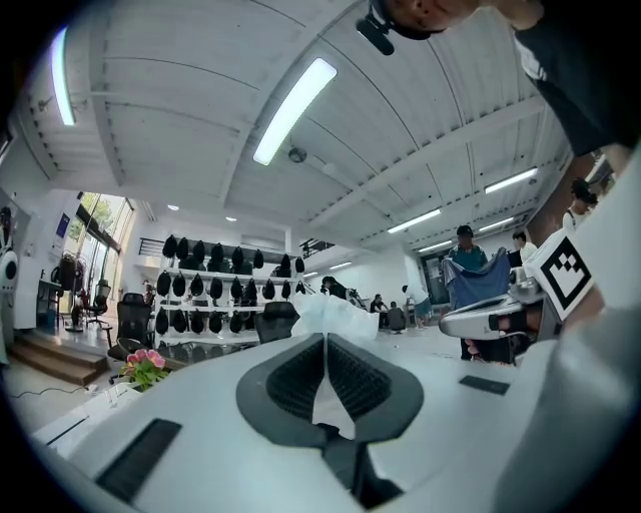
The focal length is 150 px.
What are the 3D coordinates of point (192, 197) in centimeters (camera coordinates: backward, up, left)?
(-204.9, 105.9, 227.8)

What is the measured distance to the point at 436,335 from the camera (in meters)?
2.69

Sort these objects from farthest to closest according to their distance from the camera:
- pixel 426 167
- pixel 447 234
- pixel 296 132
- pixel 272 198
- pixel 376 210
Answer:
pixel 447 234 → pixel 376 210 → pixel 272 198 → pixel 426 167 → pixel 296 132

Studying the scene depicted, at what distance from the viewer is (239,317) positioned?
5.458 feet

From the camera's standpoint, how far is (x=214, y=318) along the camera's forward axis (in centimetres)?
146.8

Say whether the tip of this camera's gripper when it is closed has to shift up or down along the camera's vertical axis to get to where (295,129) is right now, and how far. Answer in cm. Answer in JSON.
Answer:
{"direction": "up", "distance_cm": 157.0}

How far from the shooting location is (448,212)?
325.5cm

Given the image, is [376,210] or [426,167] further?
[376,210]

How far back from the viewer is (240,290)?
1.78 meters

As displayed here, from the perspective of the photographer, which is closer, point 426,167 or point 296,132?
point 296,132

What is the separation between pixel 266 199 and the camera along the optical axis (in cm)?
265.1

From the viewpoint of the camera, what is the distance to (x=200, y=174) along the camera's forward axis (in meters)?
1.79

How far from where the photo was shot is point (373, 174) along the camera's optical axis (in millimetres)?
2227

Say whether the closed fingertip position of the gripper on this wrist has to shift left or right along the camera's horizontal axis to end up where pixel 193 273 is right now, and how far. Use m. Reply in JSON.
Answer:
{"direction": "left", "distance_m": 1.539}

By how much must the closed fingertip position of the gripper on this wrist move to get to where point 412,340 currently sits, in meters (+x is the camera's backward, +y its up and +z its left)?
(-2.658, -1.714, -1.903)

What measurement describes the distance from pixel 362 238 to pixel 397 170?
9.383ft

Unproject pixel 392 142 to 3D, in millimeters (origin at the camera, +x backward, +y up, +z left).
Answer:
(-1631, 1550, -914)

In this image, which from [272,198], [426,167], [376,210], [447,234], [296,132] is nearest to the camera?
[296,132]

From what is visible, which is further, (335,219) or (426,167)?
(335,219)

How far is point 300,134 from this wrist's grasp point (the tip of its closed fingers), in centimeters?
211.4

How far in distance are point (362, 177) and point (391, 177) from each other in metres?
0.47

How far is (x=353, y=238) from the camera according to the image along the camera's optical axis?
15.499ft

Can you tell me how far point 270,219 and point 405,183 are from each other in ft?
8.81

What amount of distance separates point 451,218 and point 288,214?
14.670 feet

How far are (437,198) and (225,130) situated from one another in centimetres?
394.2

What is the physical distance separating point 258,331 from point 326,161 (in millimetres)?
2297

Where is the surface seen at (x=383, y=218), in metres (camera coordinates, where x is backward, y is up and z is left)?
(-3.596, 0.997, -1.495)
